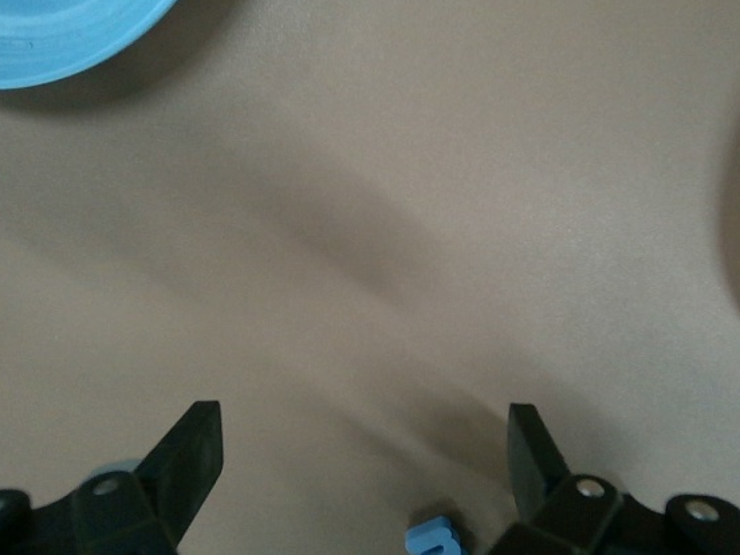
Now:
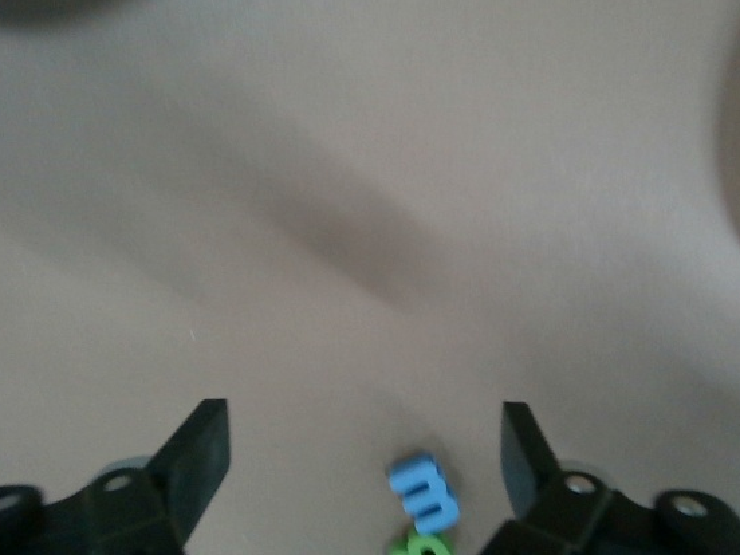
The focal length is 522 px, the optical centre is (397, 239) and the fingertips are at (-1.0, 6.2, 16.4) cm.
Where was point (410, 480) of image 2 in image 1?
[425, 542]
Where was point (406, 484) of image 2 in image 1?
[422, 546]
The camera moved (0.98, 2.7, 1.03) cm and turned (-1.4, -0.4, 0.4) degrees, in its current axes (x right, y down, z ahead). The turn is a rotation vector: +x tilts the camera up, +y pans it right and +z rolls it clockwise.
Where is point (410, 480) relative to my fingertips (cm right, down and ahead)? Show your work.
In image 1: (425, 542)
Lens distortion: small
Without the rotation = (425, 542) rotated by (1.4, 0.4, -0.4) degrees = (430, 525)
Disparity in y = 525 − 480 = 45 px
Pixels from centre = 525 − 239 = 286 px
Depth = (focal length × move down − pixels from centre × move ahead) / disparity = (522 × 2.7 − 286 × 1.03) / 45 = (1409.4 − 294.58) / 45 = 1114.82 / 45 = 24.8 cm
Right of the camera = (x − centre x) × depth / focal length = (410 − 397) × 24.8 / 522 = 0.6 cm
Down from the camera = (y − centre y) × depth / focal length = (480 − 239) × 24.8 / 522 = 11.4 cm
Offset = (right, down, depth) − fingertips = (0.6, 11.4, 24.8) − (-1.0, 6.2, 16.4) = (1.6, 5.2, 8.4) cm
Between the fingers? no
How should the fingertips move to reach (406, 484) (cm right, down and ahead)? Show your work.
In image 1: (422, 546)
Lens distortion: small
Without the rotation = (422, 546) rotated by (1.4, 0.4, -0.4) degrees = (427, 529)
Disparity in y = 529 − 484 = 45 px
Pixels from centre = 529 − 239 = 290 px
Depth = (focal length × move down − pixels from centre × move ahead) / disparity = (522 × 2.7 − 290 × 1.03) / 45 = (1409.4 − 298.7) / 45 = 1110.7 / 45 = 24.7 cm
Right of the camera = (x − centre x) × depth / focal length = (406 − 397) × 24.7 / 522 = 0.4 cm
Down from the camera = (y − centre y) × depth / focal length = (484 − 239) × 24.7 / 522 = 11.6 cm
Offset = (right, down, depth) − fingertips = (0.4, 11.6, 24.7) − (-1.0, 6.2, 16.4) = (1.4, 5.4, 8.3) cm
Between the fingers? no
